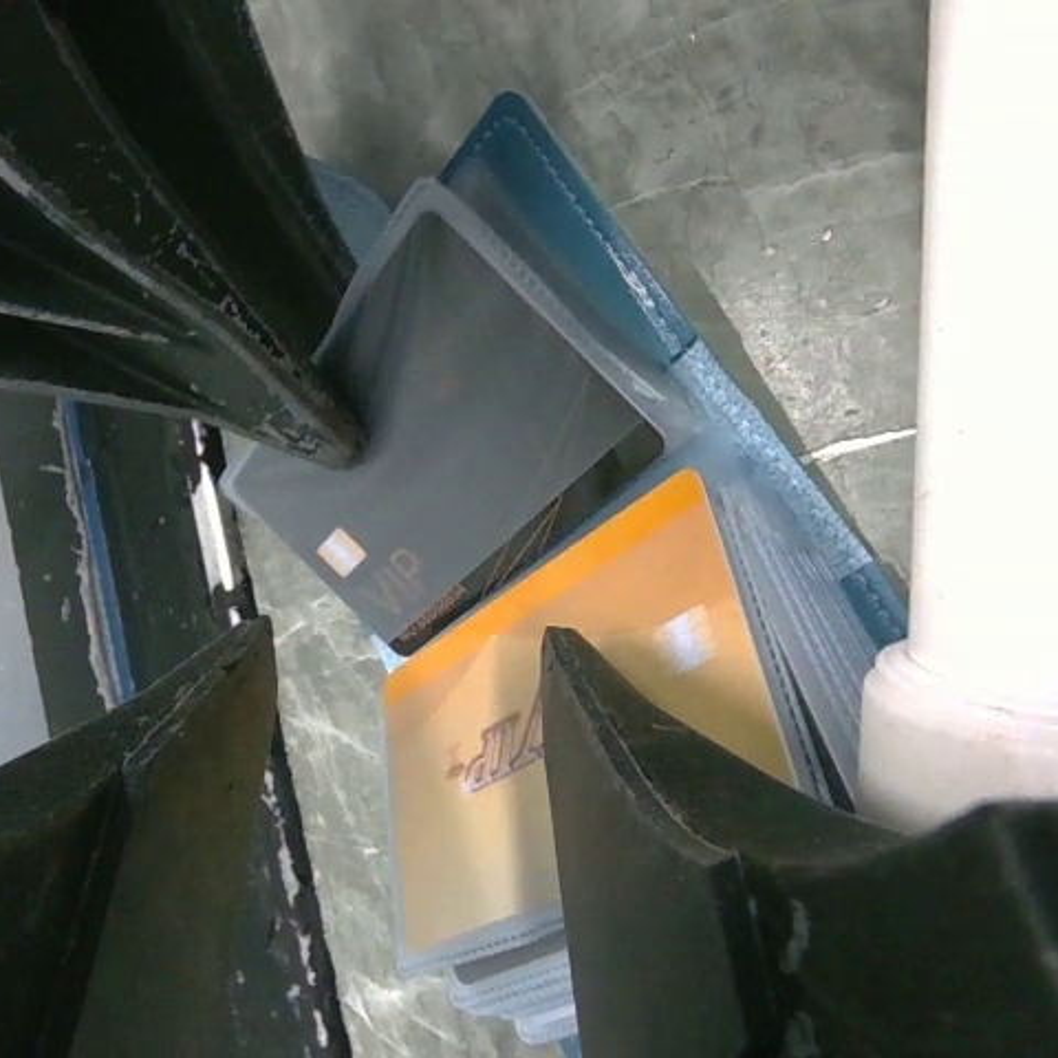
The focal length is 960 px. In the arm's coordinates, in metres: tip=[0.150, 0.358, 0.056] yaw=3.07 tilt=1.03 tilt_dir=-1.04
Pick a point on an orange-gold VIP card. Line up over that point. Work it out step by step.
Orange-gold VIP card: at (633, 585)
Where the gripper would land: (520, 619)
Error right in the picture: about 0.025 m
Error up in the picture: about 0.010 m
Picture right, in the arm's axes = (cos(yaw), sin(yaw)) = (cos(3.07), sin(3.07)) = (-0.997, 0.072)
Picture up, in the arm's axes = (-sin(yaw), cos(yaw)) = (-0.072, -0.997)
Move = error right * picture right + error up * picture up = 0.025 * (-0.997, 0.072) + 0.010 * (-0.072, -0.997) = (-0.026, -0.008) m
New position = tip + move = (0.150, 0.358) + (-0.026, -0.008) = (0.124, 0.350) m
Length of the move = sqrt((-0.026)^2 + (-0.008)^2) = 0.027 m
Lined up before the move (within 0.02 m)? 0.027 >= 0.02, so no
